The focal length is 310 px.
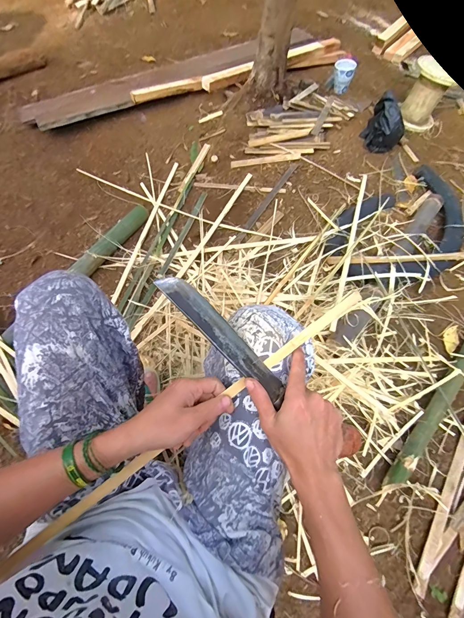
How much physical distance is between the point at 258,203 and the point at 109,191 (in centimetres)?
55.4

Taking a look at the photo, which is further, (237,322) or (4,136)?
(4,136)

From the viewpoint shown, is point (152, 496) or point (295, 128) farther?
point (295, 128)

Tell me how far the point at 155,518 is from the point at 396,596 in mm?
593

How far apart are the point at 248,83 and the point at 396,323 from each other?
1.024m

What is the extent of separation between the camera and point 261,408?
380 mm

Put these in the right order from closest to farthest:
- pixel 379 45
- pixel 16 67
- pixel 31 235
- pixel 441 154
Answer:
pixel 31 235
pixel 441 154
pixel 16 67
pixel 379 45

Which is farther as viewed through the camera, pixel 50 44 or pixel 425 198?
pixel 50 44

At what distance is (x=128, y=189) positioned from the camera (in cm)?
110.9

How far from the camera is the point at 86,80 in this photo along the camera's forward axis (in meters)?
1.526

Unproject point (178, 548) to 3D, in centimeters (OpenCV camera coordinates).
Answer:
(-6.8, 30.7, 39.2)

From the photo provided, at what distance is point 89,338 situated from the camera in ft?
1.378

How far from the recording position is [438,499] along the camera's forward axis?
706 mm

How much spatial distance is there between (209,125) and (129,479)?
126.4 cm

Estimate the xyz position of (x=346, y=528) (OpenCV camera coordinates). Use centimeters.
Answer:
(12.1, 23.2, 32.3)

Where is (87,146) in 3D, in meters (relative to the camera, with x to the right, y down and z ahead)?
(-0.588, -0.661, 1.245)

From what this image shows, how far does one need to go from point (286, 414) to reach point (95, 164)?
124.0 cm

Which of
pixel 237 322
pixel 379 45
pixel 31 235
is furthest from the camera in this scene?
pixel 379 45

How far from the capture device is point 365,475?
0.720 m

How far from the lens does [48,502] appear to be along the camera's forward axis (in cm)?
34.2

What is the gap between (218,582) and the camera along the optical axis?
0.367 metres

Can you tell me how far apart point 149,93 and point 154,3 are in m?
1.172

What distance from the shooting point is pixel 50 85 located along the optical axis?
1483mm
